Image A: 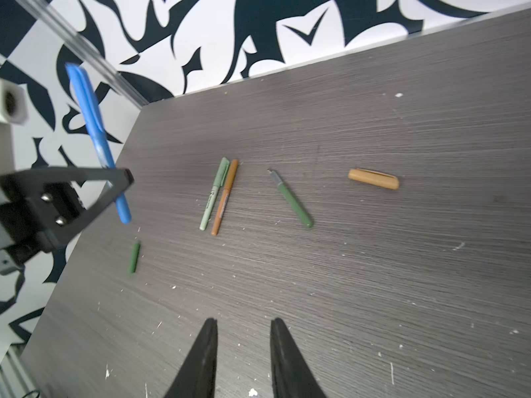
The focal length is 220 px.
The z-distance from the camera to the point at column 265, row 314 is 295 millimeters.
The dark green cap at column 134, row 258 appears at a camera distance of 433 millimeters.
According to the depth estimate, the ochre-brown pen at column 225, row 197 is 395 millimeters from the camera.
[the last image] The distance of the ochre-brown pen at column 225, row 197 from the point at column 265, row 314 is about 192 millimeters.
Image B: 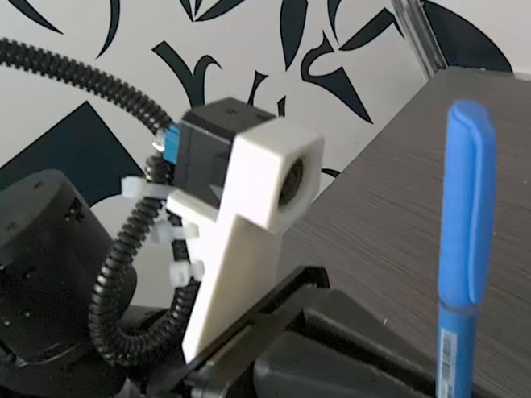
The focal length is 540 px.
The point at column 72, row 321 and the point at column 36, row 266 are 27 millimeters apart.
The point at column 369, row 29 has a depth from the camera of 836 millimeters.
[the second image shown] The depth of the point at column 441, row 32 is 835 millimeters.
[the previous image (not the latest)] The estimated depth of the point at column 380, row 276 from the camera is 264 millimeters.
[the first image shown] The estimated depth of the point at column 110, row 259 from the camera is 473 millimeters.
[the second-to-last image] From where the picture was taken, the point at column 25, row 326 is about 528 millimeters away.
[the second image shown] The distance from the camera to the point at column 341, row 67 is 832 millimeters.
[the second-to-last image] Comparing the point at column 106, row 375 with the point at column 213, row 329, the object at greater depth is the point at column 106, row 375.
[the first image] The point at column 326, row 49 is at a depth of 465 millimeters.
